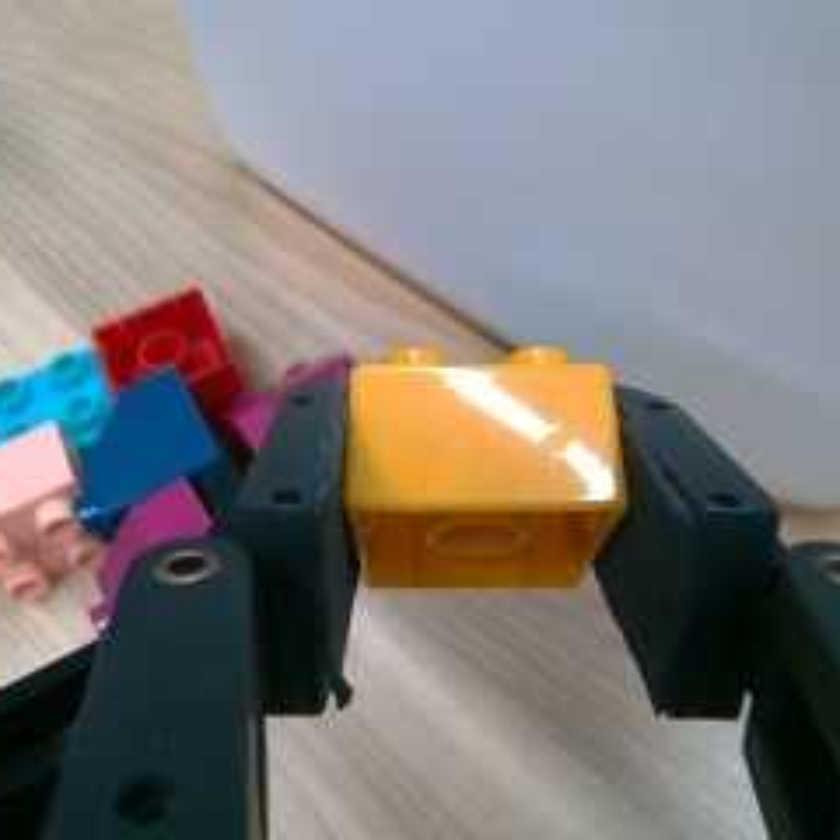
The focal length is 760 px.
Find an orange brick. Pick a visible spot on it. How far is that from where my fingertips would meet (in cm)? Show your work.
Where the fingertips would meet: at (471, 464), depth ≈ 11.2 cm
Orange brick: at (484, 474), depth ≈ 9.3 cm
Forward = object depth - fingertip depth = 9.3 - 11.2 = -1.9 cm
Right of the fingertips ≈ 0.0 cm
Down from the fingertips ≈ 0.0 cm
Total distance = √(forward² + right² + down²) = √((-1.9)² + 0.0² + 0.0²) = 1.9 cm
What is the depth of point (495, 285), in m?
0.191
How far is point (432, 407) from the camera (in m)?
0.098
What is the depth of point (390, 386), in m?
0.101
